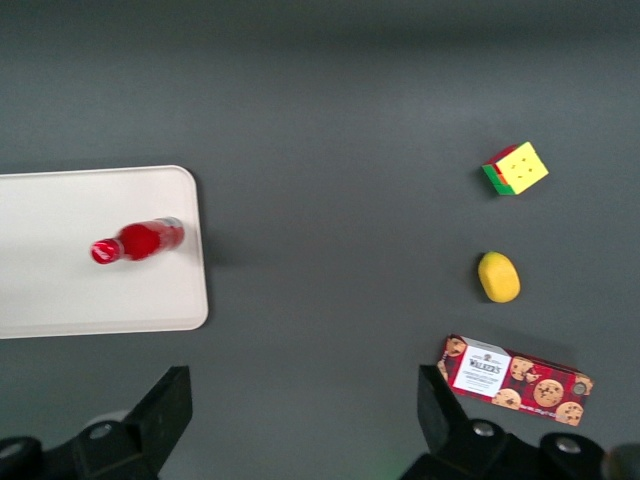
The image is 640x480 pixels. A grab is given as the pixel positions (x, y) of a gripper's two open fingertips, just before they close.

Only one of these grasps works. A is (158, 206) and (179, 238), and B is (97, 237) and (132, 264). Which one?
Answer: B

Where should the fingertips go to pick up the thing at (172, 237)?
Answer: [[108, 229], [129, 264]]

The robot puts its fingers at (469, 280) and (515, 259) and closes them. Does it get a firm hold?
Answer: Yes

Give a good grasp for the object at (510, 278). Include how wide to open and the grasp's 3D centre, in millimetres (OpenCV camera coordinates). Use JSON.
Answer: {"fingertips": [[471, 292], [521, 269]], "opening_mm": 90, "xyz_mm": [278, 65, 621]}

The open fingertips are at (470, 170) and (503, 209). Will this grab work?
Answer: No

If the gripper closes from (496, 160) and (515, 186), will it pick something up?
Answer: No

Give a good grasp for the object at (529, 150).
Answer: [[494, 147], [528, 190]]

